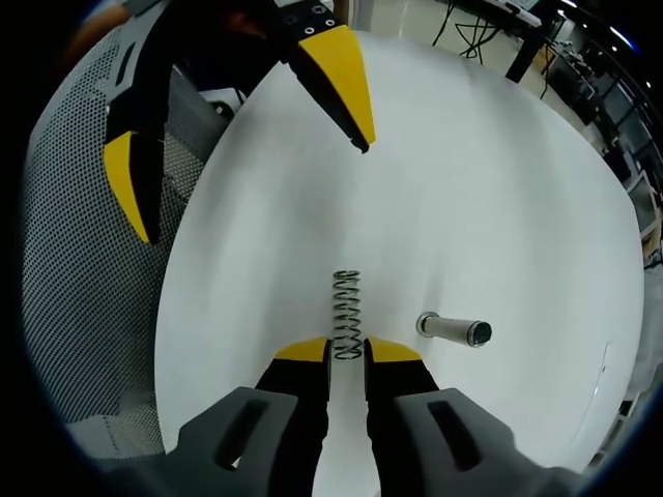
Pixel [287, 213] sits 14.5 cm from the camera.
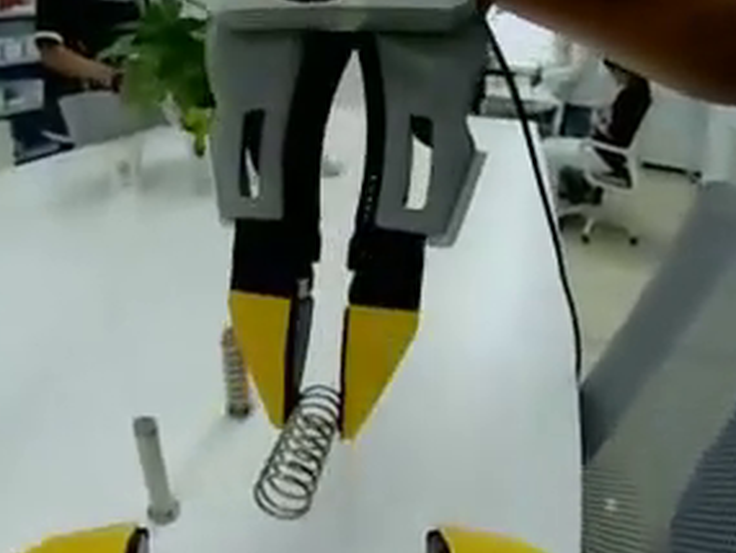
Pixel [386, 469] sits 28.8 cm from the camera.
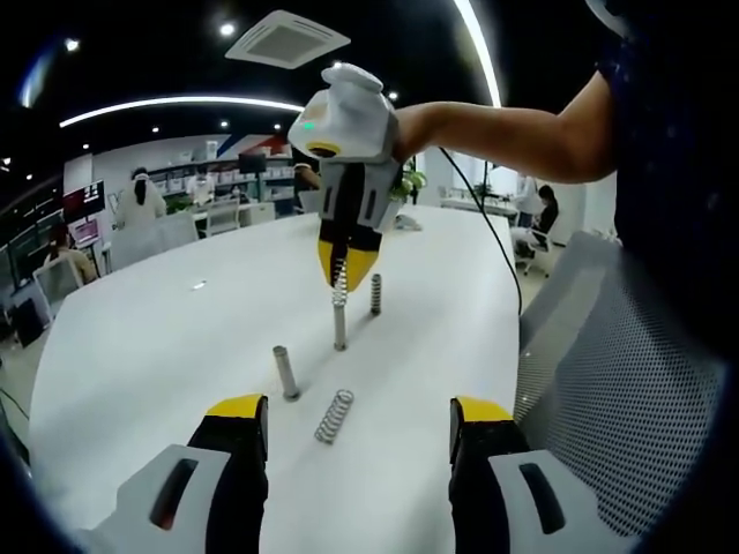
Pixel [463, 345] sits 28.2 cm from the camera.
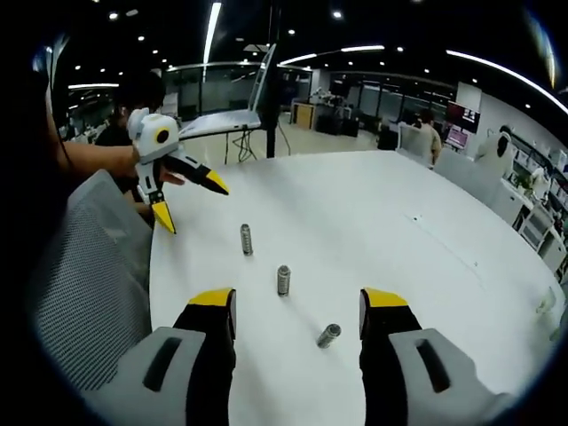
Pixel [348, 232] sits 36.7 cm from the camera.
